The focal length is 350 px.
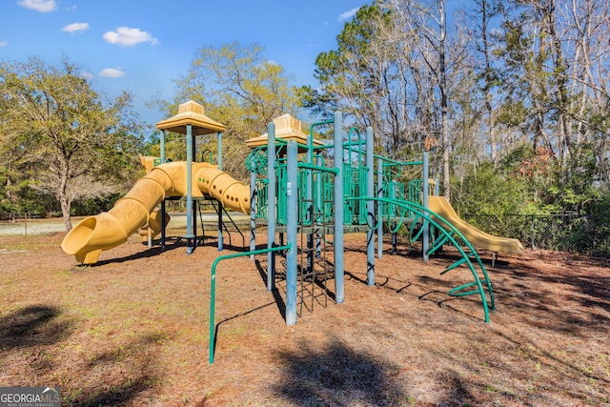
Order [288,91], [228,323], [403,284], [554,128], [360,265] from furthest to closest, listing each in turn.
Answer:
[288,91], [554,128], [360,265], [403,284], [228,323]

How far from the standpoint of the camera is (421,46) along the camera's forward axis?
1647 cm

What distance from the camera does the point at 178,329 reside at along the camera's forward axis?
436cm

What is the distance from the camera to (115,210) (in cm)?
804

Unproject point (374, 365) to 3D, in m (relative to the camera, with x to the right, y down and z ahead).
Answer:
(0.68, 1.59, 3.38)

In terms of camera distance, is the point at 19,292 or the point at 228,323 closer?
the point at 228,323

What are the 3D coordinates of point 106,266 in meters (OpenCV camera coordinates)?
(-4.88, 1.54, 8.48)

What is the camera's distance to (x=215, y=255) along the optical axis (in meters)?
10.3

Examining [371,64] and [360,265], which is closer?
[360,265]

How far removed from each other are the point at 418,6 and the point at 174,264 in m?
14.6

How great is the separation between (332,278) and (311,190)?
2.61 meters

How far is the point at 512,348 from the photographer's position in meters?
3.84

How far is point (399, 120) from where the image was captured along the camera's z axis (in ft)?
63.3

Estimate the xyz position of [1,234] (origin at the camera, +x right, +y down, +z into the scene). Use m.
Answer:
(-15.48, 1.56, 17.61)

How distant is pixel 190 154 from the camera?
9.98 m

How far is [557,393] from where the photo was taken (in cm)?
292

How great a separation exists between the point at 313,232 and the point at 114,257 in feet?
23.6

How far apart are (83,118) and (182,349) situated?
14.9 meters

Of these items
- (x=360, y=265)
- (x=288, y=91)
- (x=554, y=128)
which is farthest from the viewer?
(x=288, y=91)

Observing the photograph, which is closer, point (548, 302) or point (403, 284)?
point (548, 302)

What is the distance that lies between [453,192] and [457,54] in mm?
6556

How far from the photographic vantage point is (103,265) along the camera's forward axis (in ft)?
28.2

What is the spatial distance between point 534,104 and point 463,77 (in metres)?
5.96
